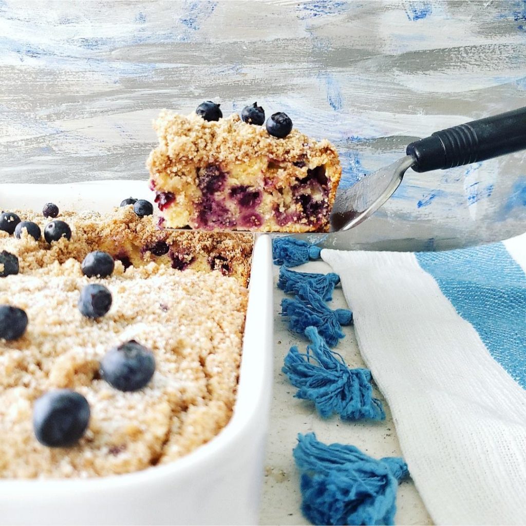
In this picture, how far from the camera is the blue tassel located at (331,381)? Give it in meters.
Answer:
In this image, the depth of the blue tassel located at (331,381) is roughly 0.294 meters.
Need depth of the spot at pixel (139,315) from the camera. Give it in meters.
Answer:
From where the picture was taken, the spot at pixel (139,315) is about 0.263 meters away.
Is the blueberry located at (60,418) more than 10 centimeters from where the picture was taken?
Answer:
yep
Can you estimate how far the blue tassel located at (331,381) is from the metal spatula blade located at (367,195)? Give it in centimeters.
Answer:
The 3D distance between the metal spatula blade located at (367,195) and the blue tassel located at (331,381) comes to 8.9 centimeters.
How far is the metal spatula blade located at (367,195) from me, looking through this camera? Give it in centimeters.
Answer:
Along the camera's viewing axis, the metal spatula blade located at (367,195) is 34.5 centimeters out.
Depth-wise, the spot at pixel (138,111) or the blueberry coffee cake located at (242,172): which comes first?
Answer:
From the camera's viewpoint, the closer of the spot at pixel (138,111) and the blueberry coffee cake located at (242,172) is the blueberry coffee cake located at (242,172).
